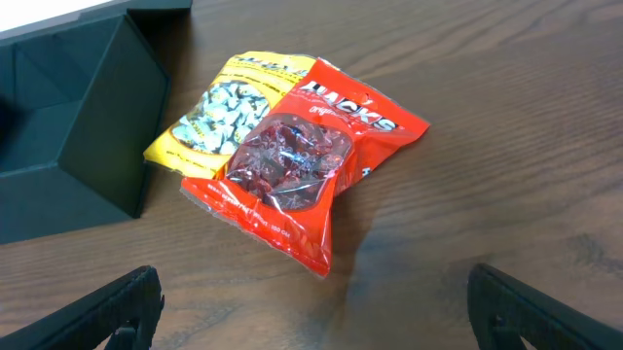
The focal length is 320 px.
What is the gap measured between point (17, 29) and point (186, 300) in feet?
2.037

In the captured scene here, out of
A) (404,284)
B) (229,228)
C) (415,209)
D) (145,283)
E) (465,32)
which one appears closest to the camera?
(145,283)

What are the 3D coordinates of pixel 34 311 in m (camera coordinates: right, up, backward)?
(-0.196, -0.099, -0.224)

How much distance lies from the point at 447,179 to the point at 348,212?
0.071 metres

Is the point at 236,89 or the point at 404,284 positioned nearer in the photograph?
the point at 404,284

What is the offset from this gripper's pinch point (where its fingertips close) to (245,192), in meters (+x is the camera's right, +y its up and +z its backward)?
(-0.039, 0.023, -0.102)

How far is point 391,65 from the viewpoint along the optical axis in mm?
292

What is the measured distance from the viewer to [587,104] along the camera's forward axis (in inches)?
8.96

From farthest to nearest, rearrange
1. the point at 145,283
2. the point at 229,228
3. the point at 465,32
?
the point at 465,32, the point at 229,228, the point at 145,283

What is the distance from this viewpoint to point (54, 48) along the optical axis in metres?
0.308

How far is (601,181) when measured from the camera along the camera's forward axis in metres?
0.195

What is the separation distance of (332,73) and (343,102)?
38 millimetres

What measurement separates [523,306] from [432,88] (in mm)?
229

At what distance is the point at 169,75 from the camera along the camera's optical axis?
358 mm

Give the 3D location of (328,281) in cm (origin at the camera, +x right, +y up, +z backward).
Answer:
(1.2, -6.7, -19.5)

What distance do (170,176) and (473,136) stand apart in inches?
9.65

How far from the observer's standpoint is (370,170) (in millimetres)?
220

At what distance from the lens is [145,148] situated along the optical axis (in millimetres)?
282

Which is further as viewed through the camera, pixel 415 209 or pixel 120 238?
pixel 120 238

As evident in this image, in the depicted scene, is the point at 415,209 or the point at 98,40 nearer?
the point at 415,209

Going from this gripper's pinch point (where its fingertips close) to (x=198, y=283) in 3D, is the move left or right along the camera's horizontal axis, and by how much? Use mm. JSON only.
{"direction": "left", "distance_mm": 74}

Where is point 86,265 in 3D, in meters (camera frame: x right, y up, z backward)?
(-0.168, -0.070, -0.237)

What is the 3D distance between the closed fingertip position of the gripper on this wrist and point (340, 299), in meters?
0.103

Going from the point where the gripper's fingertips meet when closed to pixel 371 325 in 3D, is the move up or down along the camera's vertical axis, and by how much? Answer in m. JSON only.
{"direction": "down", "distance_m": 0.050}

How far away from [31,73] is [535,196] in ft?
1.541

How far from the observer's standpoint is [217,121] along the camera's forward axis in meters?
0.266

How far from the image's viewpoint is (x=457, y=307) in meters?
0.173
